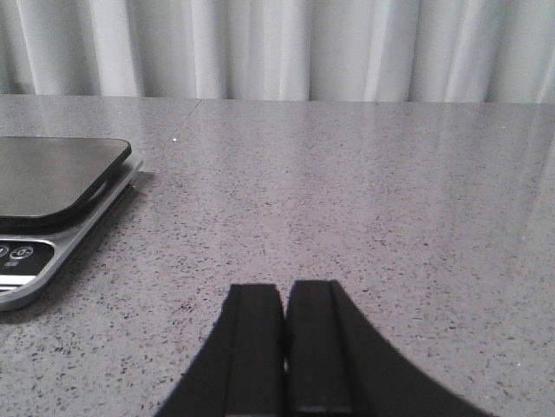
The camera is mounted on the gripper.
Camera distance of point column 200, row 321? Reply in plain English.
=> Depth: 23.4 cm.
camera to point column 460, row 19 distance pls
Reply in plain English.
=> Around 63.3 cm.
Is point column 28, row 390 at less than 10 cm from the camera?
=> no
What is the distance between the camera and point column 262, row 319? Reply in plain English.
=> I'd say 9.2 cm.
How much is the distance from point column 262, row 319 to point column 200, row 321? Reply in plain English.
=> 15.3 cm or so.
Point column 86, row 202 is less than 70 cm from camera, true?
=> yes
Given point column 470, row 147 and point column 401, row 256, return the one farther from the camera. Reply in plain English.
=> Point column 470, row 147 is the farther one.
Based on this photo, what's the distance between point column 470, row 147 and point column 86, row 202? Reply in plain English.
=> I'd say 40.9 cm.
